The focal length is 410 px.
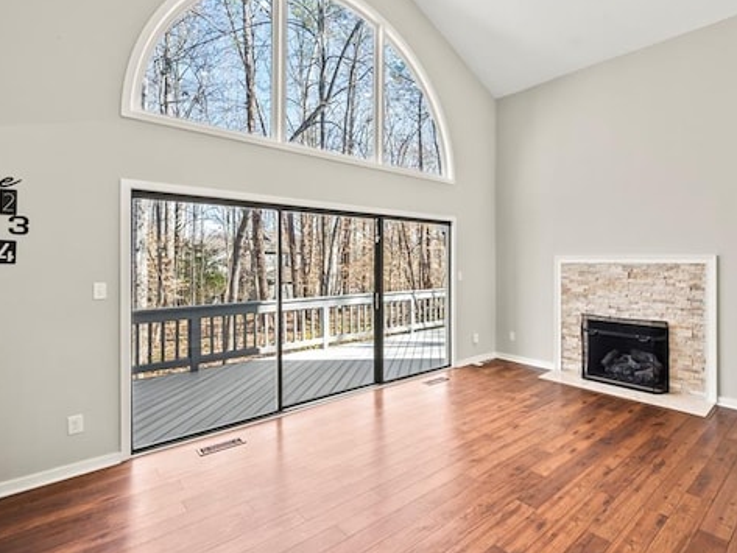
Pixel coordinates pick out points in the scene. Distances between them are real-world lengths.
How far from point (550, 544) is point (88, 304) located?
3.27 m

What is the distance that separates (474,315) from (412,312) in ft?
2.96

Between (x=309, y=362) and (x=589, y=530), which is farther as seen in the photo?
(x=309, y=362)

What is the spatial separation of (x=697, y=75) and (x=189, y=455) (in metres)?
5.79

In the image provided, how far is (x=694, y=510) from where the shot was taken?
7.29ft

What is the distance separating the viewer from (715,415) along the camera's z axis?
3.51 m

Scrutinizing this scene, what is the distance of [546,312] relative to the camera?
5.24 m

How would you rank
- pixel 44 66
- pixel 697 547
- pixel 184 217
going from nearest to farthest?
pixel 697 547 → pixel 44 66 → pixel 184 217

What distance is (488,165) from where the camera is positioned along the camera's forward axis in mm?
5778

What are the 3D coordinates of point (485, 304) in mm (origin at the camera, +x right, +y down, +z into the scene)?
(1693, 391, 5745)

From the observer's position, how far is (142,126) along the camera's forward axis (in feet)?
10.8

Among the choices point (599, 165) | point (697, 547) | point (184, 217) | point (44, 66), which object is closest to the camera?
point (697, 547)

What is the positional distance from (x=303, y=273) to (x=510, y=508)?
2.73 m

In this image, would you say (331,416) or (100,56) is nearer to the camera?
(100,56)

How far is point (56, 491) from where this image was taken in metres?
2.91

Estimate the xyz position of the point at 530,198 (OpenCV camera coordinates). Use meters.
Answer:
(2.23, -1.07, 5.38)

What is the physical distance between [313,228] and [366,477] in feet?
7.86

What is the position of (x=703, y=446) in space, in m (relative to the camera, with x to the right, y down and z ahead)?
(2.60, 1.31, 2.96)

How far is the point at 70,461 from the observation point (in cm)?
310

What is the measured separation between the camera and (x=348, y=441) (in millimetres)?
3388

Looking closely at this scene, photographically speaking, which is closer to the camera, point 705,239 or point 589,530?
point 589,530

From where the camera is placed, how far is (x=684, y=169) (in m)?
3.90

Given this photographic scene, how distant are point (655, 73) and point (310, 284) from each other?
4346mm
